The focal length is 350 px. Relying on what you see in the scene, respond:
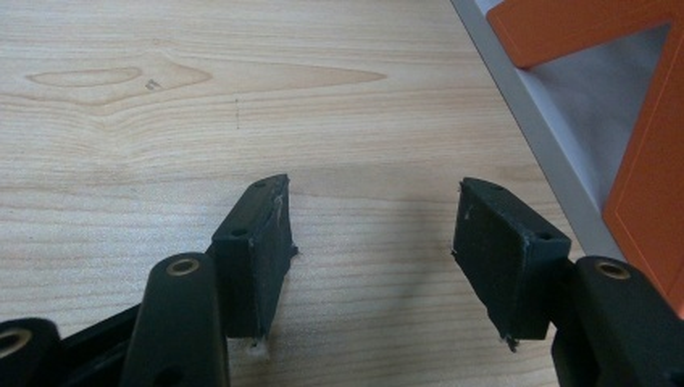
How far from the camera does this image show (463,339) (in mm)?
101

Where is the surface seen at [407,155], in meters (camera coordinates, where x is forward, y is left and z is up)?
(0.133, -0.025, 0.014)

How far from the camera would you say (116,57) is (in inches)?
5.35

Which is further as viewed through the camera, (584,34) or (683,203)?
(584,34)

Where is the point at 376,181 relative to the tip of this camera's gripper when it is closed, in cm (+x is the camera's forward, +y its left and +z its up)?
(1.1, -0.3, 1.2)

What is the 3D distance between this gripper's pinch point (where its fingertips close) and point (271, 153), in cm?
4.2

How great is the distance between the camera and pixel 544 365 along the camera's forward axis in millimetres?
101

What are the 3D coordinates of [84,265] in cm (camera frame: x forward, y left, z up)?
(9.6, 7.1, -2.0)

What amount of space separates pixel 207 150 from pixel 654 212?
140mm

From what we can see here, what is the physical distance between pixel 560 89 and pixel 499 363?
0.116 m

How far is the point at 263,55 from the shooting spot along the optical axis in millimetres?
148

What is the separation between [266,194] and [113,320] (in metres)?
0.040

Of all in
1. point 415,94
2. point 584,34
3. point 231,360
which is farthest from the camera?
point 415,94

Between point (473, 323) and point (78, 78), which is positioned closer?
point (473, 323)

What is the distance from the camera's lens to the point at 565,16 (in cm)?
12.6

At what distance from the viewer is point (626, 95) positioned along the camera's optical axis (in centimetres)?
15.6

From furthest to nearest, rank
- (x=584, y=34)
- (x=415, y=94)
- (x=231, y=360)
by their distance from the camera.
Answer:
1. (x=415, y=94)
2. (x=584, y=34)
3. (x=231, y=360)

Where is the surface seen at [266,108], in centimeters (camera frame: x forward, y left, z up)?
(13.4, 2.9, 3.3)

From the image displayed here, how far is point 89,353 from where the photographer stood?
0.199 ft

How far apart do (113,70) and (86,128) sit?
0.094 feet

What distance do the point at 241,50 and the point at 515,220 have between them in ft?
0.419

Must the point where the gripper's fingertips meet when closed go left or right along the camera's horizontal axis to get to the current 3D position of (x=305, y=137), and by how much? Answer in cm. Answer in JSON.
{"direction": "left", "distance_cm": 2.3}

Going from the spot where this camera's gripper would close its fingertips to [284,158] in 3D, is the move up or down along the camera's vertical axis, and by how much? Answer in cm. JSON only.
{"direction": "up", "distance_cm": 2.0}

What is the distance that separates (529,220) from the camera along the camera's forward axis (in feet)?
0.238

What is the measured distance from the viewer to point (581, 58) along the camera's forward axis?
6.46 inches

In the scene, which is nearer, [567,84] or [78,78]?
[78,78]

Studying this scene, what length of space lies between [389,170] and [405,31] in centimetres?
8.5
